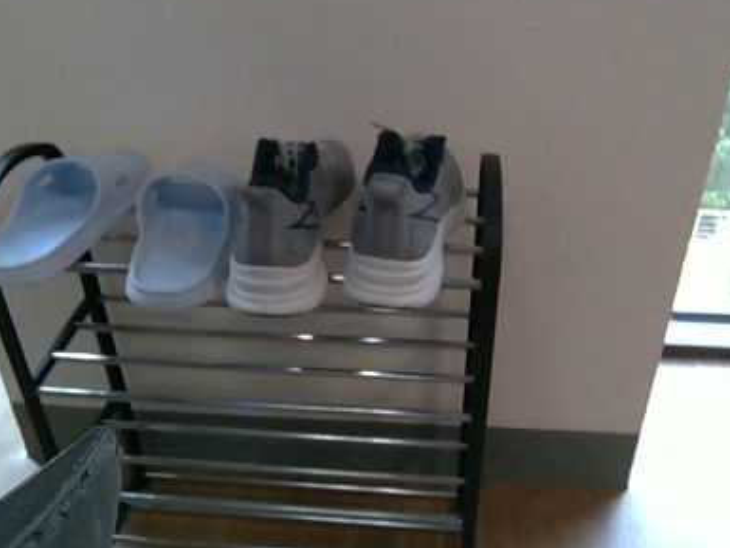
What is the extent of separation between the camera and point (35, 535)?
78 millimetres

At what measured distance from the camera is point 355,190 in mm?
740

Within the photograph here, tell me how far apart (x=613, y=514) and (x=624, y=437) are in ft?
0.362

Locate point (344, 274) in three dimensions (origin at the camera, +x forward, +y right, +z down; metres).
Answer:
(0.664, -0.018, 0.000)

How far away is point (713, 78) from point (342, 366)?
54.1 centimetres

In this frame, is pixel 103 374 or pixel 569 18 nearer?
pixel 569 18

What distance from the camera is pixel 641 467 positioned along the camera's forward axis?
3.527 ft

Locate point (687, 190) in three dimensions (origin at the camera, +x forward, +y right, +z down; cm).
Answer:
(73.3, 31.5, -8.1)

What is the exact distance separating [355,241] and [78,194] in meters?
0.249

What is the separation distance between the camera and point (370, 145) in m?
0.725

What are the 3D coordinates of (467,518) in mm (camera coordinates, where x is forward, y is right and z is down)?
(825, 113, 269)

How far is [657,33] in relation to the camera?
0.650 metres

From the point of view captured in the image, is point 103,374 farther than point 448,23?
Yes

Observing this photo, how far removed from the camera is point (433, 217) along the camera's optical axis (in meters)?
0.616

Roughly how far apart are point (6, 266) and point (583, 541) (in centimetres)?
76.0

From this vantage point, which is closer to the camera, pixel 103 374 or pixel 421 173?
pixel 421 173

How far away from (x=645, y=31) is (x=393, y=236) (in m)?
0.286

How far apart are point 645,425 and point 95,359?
804mm

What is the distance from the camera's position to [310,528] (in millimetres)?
1002

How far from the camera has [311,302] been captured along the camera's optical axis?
0.652 metres

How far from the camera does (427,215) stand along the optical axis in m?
0.612
